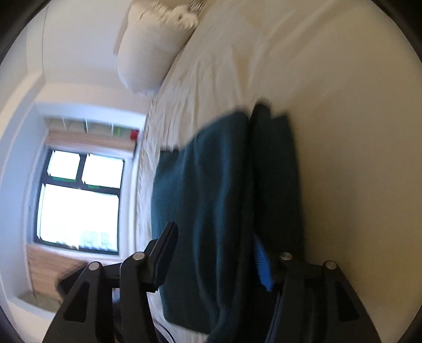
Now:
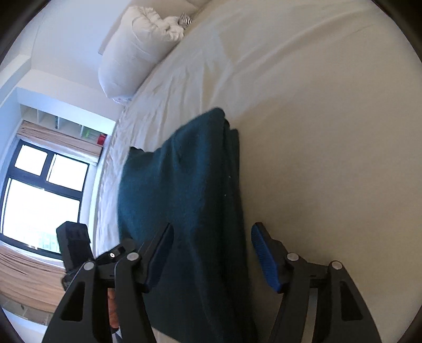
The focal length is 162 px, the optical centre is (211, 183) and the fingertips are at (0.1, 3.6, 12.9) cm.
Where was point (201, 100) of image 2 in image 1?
[237, 82]
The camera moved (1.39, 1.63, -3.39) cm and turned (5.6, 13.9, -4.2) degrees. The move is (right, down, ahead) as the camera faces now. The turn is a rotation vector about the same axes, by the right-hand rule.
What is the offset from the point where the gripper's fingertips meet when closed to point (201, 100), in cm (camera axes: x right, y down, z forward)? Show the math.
Match in image 1: (237, 82)
Lens distortion: too large to triangulate
Estimated depth ≈ 25.8 cm
Right of the camera ≈ -1.7 cm
Down from the camera ≈ -14.5 cm
From the fingertips = (right, down, depth) - fingertips = (-1.7, -14.5, 25.8) - (0.1, 3.6, 12.9) = (-1.8, -18.1, 12.9) cm
Between the fingers? no
